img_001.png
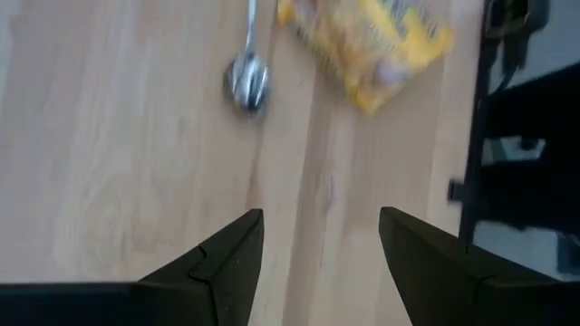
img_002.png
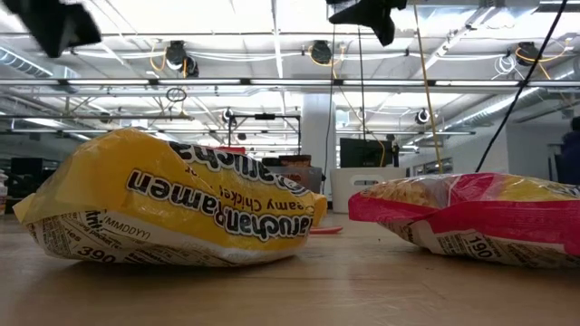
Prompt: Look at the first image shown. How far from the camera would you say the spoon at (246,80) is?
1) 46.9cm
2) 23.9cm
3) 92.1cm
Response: 2)

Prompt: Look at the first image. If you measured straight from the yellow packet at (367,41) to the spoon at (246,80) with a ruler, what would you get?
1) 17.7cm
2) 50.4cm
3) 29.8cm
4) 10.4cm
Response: 4)

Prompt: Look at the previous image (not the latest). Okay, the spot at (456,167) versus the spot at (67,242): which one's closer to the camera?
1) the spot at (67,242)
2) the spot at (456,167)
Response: 1)

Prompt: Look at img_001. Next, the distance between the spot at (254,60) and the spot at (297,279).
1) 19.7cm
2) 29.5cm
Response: 1)

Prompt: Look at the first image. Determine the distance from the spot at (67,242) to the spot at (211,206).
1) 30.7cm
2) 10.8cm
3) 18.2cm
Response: 2)

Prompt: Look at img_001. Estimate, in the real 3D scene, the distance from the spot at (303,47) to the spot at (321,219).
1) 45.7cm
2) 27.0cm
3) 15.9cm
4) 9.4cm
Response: 3)

